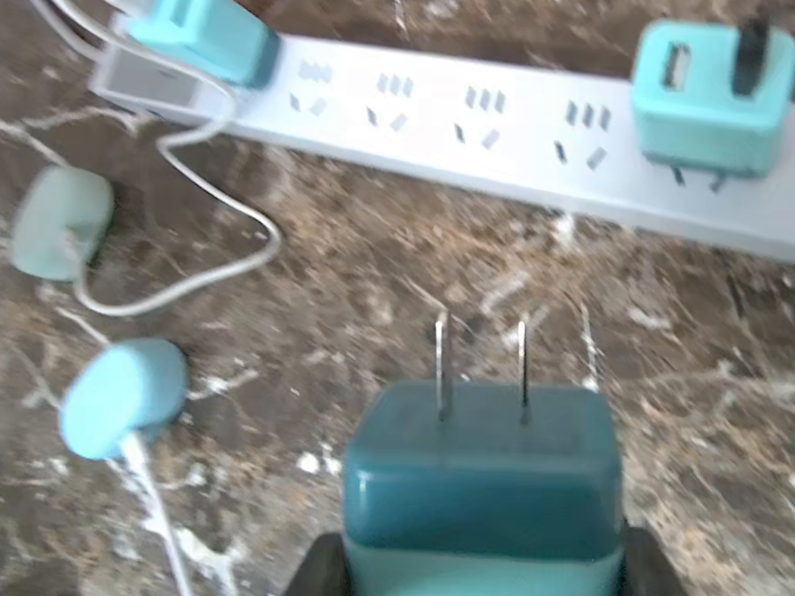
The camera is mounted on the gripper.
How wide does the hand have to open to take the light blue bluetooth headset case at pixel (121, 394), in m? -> 0.042 meters
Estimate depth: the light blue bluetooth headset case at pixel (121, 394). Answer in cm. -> 27.2 centimeters
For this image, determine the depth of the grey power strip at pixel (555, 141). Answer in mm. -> 217 millimeters
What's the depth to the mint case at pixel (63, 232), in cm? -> 30.9 centimeters
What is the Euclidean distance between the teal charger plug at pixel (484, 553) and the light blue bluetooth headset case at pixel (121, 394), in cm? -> 25.4 centimeters
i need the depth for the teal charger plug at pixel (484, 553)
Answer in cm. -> 8.3 centimeters
